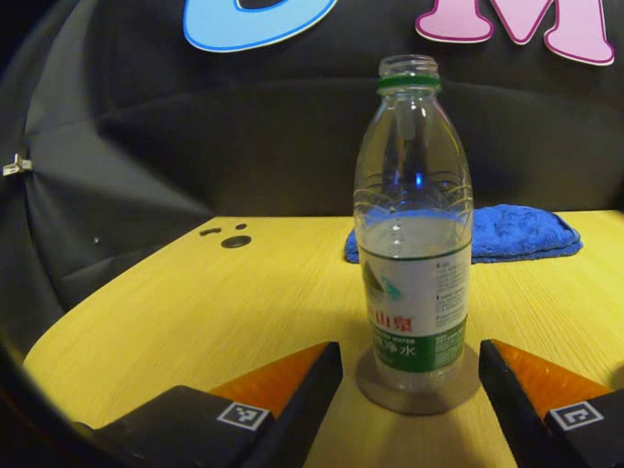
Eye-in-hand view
| distance from camera to the spot at <412, 151> (millimetres) | 120 |
| sensor-to-spot at <540, 103> distance (millimetres) | 322 |
| line length the coaster located at <417, 391> to the spot at <567, 41> (millimetres) | 557 |
| the coaster located at <417, 391> depth (from camera) (millimetres) | 169 |
| depth of the spot at <535, 390> (millimetres) | 75 |
| distance the spot at <540, 103> to the spot at <535, 390> (millimetres) | 474 |
| the spot at <367, 367> depth from viewpoint (millimetres) | 208 |
| farther from camera (the spot at <183, 345> vs the spot at <273, 58>) | spot at <273, 58> |
